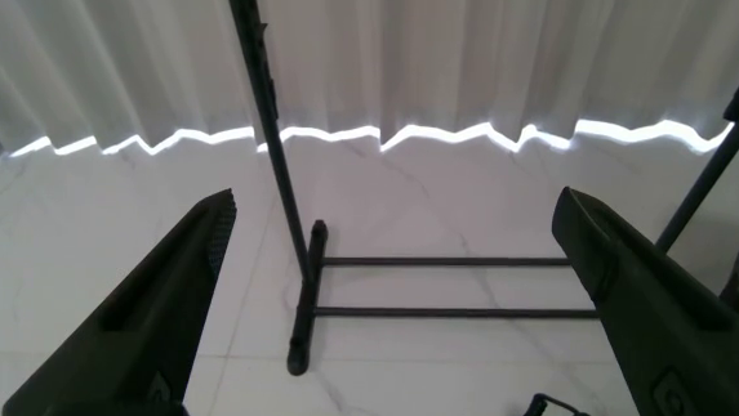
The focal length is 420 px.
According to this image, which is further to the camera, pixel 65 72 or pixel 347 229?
pixel 65 72

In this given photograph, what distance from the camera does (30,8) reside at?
1.158m

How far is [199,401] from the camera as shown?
78.3cm

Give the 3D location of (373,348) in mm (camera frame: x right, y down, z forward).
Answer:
(9, 287, 849)

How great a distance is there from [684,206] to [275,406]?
0.818 metres

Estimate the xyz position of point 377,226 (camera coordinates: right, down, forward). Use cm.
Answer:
(2.2, 4.7, 110.8)

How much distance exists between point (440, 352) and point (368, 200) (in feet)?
1.613

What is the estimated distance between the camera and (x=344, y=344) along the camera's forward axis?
0.859 meters

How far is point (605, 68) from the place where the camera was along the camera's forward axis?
1235 millimetres

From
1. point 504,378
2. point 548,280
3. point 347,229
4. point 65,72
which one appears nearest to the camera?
point 504,378

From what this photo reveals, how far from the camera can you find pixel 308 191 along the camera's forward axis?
1227 mm

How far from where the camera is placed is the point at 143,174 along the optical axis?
4.314ft

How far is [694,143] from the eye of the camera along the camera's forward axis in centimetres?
132.2

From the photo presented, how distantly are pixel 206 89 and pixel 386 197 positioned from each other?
685mm

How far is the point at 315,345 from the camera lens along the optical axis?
859 mm

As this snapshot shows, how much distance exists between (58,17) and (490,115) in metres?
1.327

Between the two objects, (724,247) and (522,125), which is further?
(522,125)

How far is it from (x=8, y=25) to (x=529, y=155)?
63.26 inches

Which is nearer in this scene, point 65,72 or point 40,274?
point 40,274

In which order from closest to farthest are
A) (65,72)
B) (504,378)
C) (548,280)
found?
1. (504,378)
2. (548,280)
3. (65,72)

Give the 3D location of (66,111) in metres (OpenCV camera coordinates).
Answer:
(-1.022, -0.327, 1.376)

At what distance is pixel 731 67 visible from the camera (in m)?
1.204

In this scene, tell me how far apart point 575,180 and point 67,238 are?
1430 millimetres
